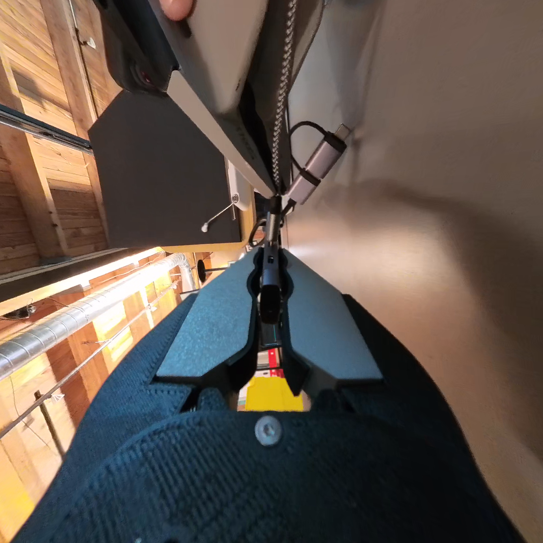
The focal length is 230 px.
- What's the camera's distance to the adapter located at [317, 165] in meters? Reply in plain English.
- The camera is separated from the adapter located at [317, 165] by 0.16 metres.
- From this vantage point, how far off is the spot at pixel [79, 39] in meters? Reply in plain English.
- The spot at pixel [79, 39] appears at a camera distance of 3.77 metres.
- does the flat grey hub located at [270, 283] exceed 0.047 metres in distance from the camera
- yes
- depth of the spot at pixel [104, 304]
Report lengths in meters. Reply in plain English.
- Looking through the camera, the spot at pixel [104, 304] is about 2.59 metres away.
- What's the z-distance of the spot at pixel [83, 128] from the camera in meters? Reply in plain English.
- The camera's distance to the spot at pixel [83, 128] comes out to 3.51 metres.
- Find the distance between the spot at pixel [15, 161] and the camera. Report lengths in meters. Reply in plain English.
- From the viewpoint of this photo, the spot at pixel [15, 161] is 2.46 metres away.
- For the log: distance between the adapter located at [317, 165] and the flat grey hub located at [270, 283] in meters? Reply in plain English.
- The estimated distance from the flat grey hub located at [270, 283] to the adapter located at [317, 165] is 0.10 metres.
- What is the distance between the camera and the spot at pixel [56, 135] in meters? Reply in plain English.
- The spot at pixel [56, 135] appears at a camera distance of 2.61 metres.
